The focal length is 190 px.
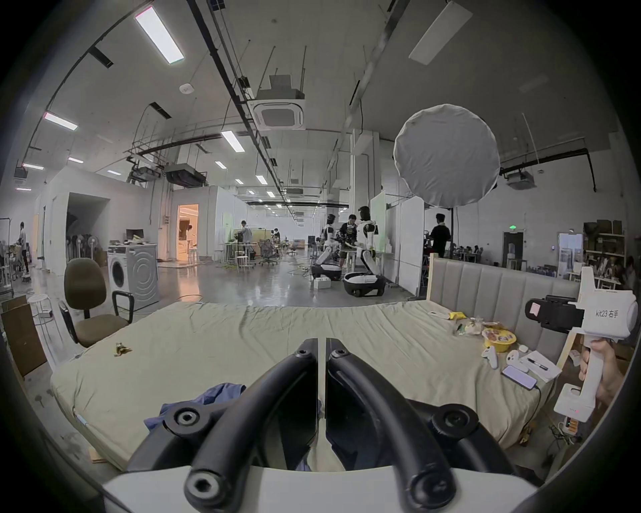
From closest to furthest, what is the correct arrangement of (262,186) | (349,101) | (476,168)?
1. (476,168)
2. (349,101)
3. (262,186)

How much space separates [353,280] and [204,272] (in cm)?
418.1

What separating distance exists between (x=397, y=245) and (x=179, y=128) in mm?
8216

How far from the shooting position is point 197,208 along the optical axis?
20.454ft

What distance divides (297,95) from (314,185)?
5.776 meters

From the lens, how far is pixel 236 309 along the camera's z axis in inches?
44.02

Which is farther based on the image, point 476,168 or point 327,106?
point 327,106

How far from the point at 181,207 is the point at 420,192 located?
8.053m

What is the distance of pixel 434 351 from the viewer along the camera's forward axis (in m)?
0.666

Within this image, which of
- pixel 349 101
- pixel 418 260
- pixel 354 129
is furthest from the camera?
pixel 354 129

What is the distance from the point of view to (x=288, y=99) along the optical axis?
7.987 feet

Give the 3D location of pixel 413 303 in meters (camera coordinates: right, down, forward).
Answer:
(0.707, 0.351, 1.325)

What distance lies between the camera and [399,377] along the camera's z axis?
539mm

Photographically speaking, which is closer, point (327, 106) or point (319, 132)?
point (327, 106)

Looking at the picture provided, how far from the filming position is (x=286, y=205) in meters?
7.525

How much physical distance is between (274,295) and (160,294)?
7.138ft

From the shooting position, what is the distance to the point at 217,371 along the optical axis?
1.687ft

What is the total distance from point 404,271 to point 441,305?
242.1 centimetres

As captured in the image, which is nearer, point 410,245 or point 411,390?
point 411,390

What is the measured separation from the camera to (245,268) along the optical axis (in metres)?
5.709

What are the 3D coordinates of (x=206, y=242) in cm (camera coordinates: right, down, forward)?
(-432.3, -55.5, 633.1)

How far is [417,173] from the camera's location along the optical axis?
1281 mm

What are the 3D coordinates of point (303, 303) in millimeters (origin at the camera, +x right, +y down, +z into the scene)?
(-269, 717, 2898)
